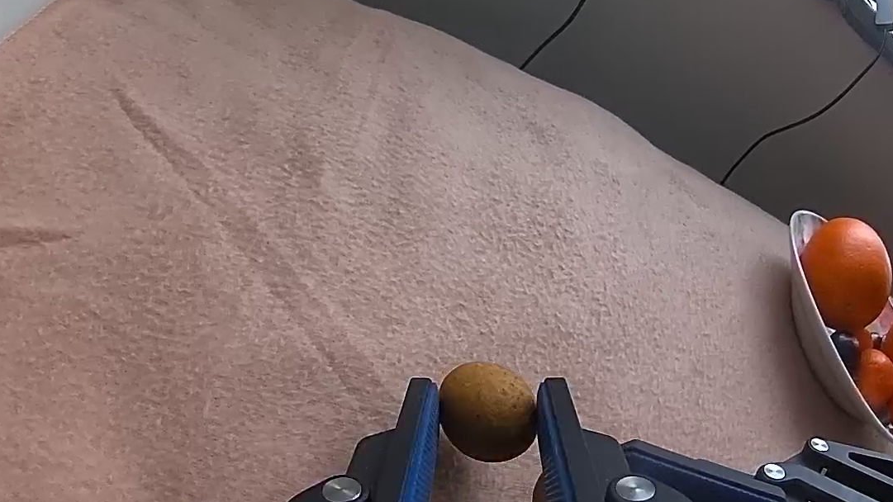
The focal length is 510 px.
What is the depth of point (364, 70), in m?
0.21
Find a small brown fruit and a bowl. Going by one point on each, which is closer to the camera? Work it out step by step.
Small brown fruit: at (486, 405), depth ≈ 12.4 cm
Bowl: at (817, 338), depth ≈ 22.8 cm
Compare the depths: 12.4 < 22.8
Closer to the camera: small brown fruit
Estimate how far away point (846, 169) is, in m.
0.47
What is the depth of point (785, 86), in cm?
40.3
